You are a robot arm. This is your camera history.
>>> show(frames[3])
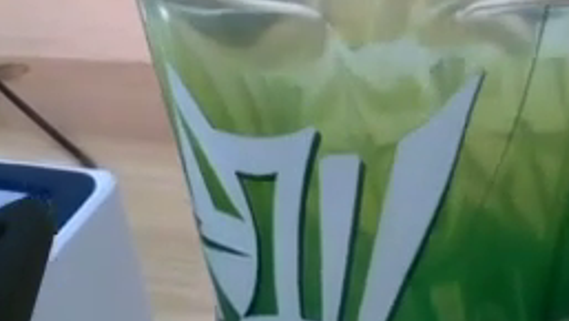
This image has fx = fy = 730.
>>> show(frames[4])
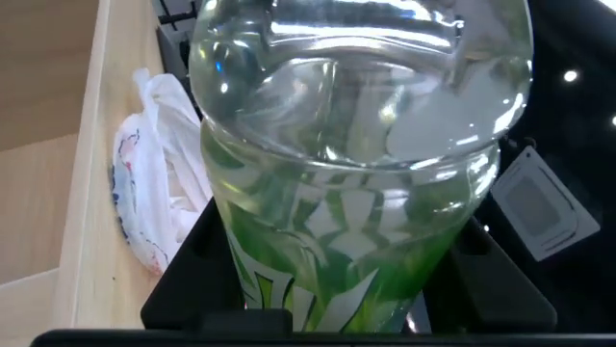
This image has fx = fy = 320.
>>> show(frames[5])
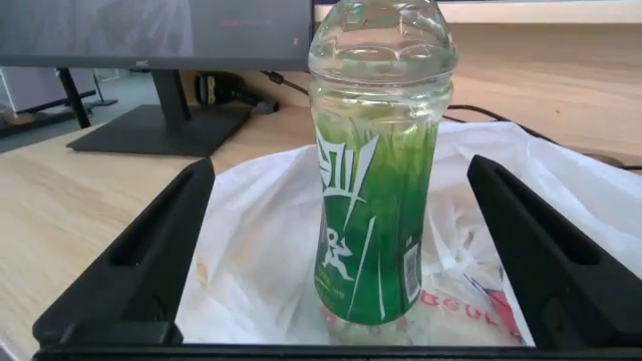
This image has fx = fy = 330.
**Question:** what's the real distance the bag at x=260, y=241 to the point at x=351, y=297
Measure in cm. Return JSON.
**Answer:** {"estimate_cm": 8.3}

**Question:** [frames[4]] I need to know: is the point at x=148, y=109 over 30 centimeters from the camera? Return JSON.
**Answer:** {"estimate": true}

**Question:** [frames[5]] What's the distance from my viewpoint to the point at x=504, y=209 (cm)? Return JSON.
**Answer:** {"estimate_cm": 10.0}

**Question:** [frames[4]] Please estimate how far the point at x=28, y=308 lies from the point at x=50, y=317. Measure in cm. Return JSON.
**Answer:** {"estimate_cm": 2.4}

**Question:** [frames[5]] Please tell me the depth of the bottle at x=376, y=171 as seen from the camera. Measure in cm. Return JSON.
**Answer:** {"estimate_cm": 15.0}

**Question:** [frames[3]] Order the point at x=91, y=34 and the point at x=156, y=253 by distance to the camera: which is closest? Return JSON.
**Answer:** {"estimate": "point at x=156, y=253"}

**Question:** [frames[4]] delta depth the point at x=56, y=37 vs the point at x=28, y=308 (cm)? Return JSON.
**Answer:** {"estimate_cm": 56.4}

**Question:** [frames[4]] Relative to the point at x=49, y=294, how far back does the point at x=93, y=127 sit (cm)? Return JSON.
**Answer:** {"estimate_cm": 13.2}

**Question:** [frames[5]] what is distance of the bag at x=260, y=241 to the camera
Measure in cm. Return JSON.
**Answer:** {"estimate_cm": 24.1}

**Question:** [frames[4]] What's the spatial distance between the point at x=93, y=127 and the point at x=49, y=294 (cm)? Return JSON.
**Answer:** {"estimate_cm": 22.6}

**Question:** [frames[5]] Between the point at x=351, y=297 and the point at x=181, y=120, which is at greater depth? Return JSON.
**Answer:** {"estimate": "point at x=181, y=120"}

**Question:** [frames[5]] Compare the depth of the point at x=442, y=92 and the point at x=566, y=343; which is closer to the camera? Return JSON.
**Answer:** {"estimate": "point at x=566, y=343"}

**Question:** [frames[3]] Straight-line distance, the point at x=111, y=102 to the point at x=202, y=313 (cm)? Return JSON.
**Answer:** {"estimate_cm": 24.6}

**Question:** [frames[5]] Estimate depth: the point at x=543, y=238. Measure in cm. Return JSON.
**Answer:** {"estimate_cm": 8.2}

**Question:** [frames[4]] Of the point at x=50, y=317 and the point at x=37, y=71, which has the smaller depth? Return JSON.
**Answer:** {"estimate": "point at x=50, y=317"}

